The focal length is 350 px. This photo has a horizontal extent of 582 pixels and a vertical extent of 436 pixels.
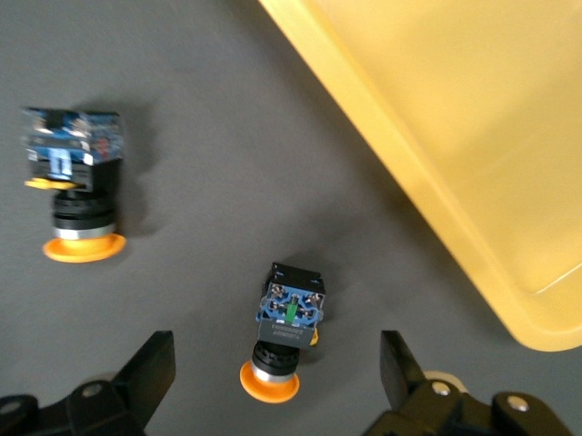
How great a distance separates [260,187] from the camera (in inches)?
8.31

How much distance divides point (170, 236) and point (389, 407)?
0.205 m

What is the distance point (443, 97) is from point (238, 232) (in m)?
0.142

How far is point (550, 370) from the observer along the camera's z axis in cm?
26.2

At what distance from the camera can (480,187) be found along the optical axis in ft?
0.698

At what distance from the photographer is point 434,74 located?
19.2 centimetres

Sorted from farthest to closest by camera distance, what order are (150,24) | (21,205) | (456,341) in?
(456,341), (21,205), (150,24)

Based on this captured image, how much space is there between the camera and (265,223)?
21.8cm

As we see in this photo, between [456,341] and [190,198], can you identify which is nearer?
[190,198]

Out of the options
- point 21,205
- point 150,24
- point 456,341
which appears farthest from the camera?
point 456,341

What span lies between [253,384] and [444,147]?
185 mm

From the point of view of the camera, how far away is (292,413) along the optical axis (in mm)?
263

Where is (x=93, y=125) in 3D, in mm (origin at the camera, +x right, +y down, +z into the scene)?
(-99, -46, 173)

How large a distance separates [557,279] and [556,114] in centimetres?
10.9

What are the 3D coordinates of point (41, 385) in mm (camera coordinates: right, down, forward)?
(-178, 117, 246)

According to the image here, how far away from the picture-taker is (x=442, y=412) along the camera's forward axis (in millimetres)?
93

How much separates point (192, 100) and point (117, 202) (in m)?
0.076

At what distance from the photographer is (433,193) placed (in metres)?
0.185

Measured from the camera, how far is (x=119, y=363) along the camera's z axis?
0.798 feet

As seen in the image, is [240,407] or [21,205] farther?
[240,407]

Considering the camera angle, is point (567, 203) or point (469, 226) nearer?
point (469, 226)

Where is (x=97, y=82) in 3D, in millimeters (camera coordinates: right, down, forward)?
(-107, -75, 191)

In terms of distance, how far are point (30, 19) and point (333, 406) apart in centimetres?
30.6
